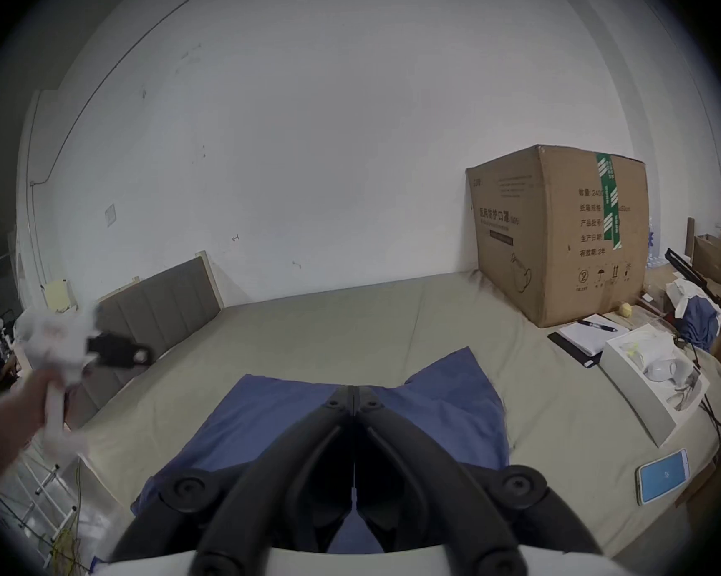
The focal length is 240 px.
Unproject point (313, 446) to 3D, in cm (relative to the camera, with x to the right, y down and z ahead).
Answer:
(-1.4, 5.1, 6.4)

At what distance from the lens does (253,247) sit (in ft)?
3.983

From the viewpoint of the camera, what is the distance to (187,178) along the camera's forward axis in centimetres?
109.7

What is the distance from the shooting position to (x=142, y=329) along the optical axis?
742mm

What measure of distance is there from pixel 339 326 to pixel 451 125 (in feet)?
3.398

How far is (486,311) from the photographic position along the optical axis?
0.707 metres

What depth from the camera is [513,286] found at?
28.42 inches

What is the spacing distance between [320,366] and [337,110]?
1.109 m

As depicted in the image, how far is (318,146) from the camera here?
3.285 ft

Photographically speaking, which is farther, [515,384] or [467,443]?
[515,384]

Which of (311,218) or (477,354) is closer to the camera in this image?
(477,354)

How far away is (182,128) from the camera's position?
0.979 m

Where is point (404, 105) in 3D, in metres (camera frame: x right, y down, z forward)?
(0.217, -0.856, 0.889)

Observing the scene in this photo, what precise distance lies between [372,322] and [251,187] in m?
0.942

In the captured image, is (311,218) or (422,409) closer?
(422,409)

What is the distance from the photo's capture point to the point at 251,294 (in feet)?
4.316

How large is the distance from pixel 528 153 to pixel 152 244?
2128mm

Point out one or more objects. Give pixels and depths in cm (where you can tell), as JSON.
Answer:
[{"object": "white box", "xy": [658, 375]}, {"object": "phone", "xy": [663, 475]}, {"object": "shirt", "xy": [437, 398], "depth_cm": 42.7}]
